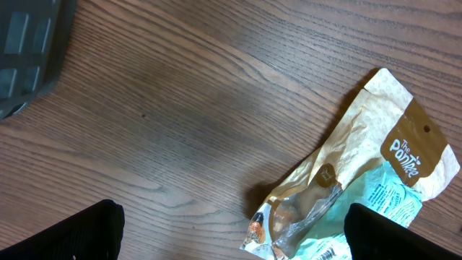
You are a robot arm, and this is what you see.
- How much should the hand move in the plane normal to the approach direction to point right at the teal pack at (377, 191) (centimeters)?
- 12.6cm to the right and 6.1cm down.
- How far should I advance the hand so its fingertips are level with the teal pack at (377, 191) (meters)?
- About 0.085m.
